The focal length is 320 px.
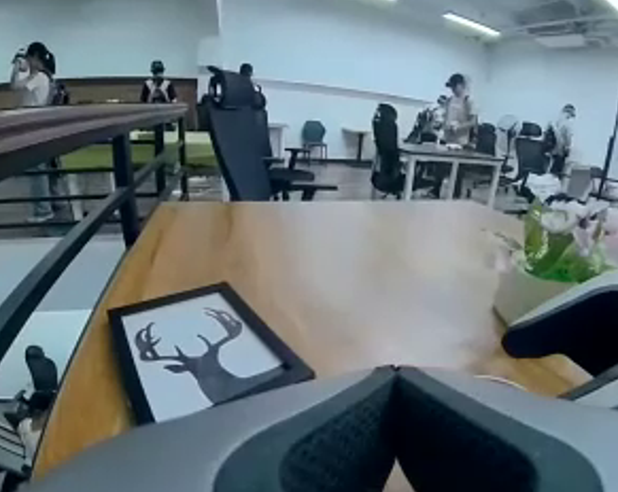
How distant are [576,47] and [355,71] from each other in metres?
4.11

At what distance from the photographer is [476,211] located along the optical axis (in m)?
0.90

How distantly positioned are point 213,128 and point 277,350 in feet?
3.27

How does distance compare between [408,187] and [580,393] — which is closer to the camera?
[580,393]

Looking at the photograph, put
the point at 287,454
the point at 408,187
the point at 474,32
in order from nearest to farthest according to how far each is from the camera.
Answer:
1. the point at 287,454
2. the point at 408,187
3. the point at 474,32

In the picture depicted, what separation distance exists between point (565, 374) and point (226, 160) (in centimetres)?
118.9

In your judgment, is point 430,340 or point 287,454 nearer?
point 287,454

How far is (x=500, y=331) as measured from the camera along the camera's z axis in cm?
36.0

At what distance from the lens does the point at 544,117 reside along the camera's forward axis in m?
4.38

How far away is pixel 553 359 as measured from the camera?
11.87 inches

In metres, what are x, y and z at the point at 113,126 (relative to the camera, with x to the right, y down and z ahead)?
(-0.486, -0.275, 0.728)

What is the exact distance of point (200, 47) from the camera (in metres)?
4.68

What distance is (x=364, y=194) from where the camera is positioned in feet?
13.78

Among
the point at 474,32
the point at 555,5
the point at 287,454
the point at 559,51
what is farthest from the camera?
the point at 474,32

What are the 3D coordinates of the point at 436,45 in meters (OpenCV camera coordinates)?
(2.342, -3.966, 5.221)

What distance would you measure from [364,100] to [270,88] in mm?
1731

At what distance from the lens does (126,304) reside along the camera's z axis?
411 millimetres

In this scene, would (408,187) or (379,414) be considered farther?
(408,187)

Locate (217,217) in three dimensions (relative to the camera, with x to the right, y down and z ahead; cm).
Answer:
(-20.8, -6.3, 74.2)

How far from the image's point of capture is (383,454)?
0.10 m

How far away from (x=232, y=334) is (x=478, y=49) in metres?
7.26

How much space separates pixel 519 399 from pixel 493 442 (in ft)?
0.06

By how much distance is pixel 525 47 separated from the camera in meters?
4.56
